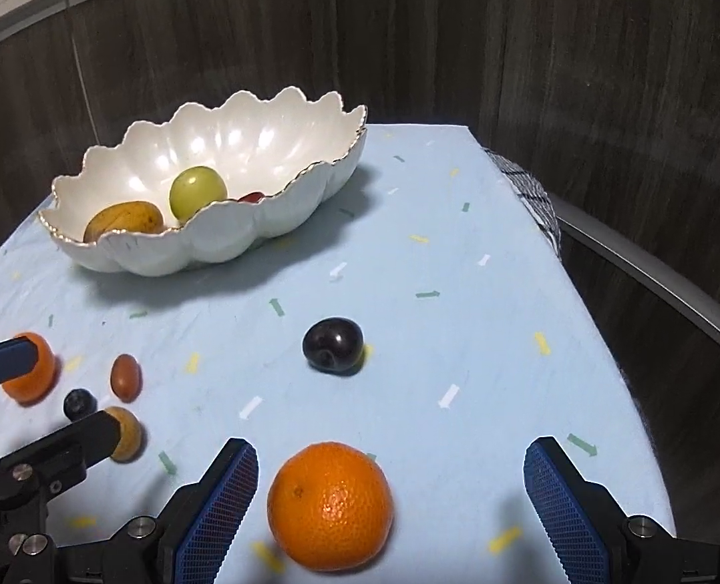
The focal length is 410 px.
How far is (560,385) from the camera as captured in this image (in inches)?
7.10

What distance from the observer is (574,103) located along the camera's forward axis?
1.141ft

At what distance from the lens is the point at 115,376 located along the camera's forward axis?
194 millimetres

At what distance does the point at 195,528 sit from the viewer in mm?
72

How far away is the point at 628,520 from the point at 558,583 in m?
0.076

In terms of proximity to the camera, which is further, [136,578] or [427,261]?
[427,261]

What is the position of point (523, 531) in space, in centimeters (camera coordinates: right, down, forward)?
(6.2, 9.1, 13.0)

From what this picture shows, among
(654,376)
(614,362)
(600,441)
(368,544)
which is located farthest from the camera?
(654,376)

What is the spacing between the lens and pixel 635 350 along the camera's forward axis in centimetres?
39.2

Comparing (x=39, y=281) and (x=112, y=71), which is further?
(x=112, y=71)

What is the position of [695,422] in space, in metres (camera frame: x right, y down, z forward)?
(0.380, 0.140, 0.335)

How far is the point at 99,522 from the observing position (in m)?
0.141

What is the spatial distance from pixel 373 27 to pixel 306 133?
0.322 meters

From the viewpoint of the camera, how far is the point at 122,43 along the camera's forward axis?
45.8cm

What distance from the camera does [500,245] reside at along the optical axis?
0.270 metres

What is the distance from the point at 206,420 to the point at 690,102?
423 mm

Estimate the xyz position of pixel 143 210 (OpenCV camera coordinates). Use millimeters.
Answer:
(-164, -65, 279)

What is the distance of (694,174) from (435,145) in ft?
0.857

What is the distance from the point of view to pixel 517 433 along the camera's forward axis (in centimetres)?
16.5

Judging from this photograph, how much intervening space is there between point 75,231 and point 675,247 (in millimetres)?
532

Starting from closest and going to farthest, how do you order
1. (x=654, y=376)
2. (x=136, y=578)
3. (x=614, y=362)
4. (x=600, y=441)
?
(x=136, y=578)
(x=600, y=441)
(x=614, y=362)
(x=654, y=376)

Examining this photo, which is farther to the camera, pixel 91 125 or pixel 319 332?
pixel 91 125

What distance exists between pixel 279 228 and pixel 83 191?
22.0cm
